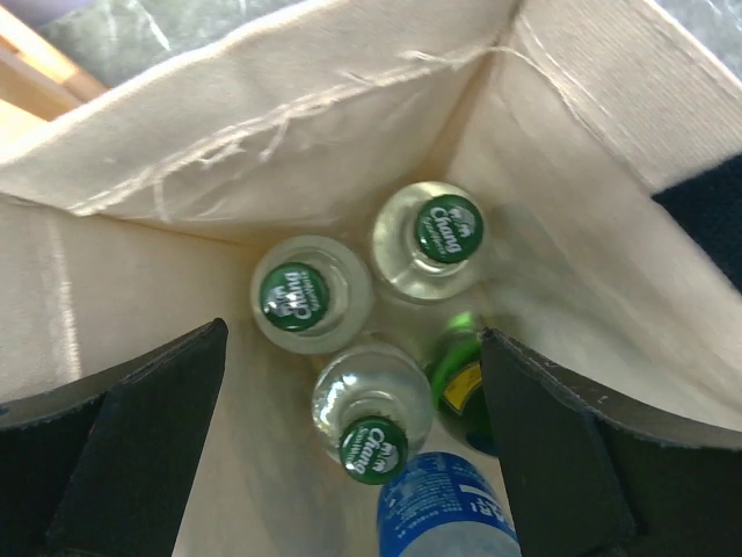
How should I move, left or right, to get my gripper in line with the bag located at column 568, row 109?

right

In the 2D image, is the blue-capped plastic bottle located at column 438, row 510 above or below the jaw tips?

below

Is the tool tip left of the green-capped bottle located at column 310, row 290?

no

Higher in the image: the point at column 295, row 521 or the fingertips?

the fingertips

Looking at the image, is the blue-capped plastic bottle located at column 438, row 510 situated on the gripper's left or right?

right

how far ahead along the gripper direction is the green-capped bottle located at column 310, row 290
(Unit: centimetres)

about 2.7 centimeters

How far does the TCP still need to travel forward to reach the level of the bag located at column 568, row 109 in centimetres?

about 2.5 centimeters

